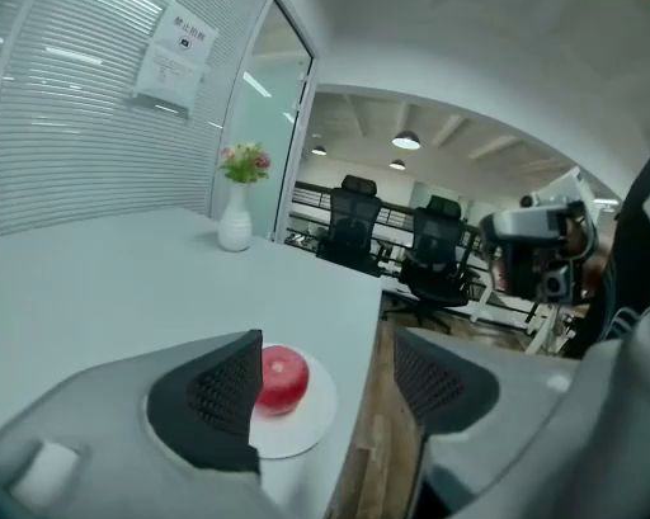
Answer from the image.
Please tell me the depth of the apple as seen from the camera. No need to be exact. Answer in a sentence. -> The apple sits about 17 centimetres away.
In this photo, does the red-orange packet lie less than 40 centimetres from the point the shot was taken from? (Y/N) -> I can't tell, because I don't see any red-orange packet.
